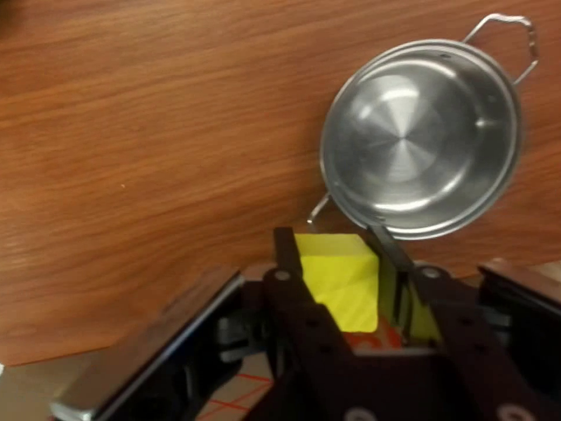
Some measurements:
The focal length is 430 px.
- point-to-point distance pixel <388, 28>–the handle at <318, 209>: 11 centimeters
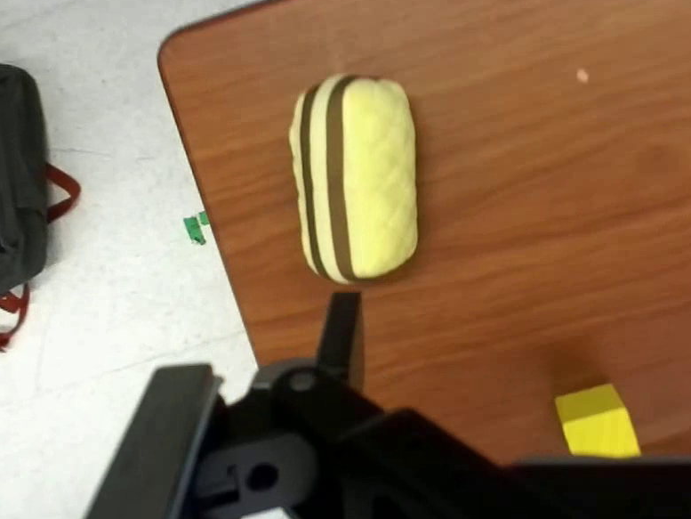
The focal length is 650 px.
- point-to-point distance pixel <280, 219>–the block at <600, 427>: 19 centimeters
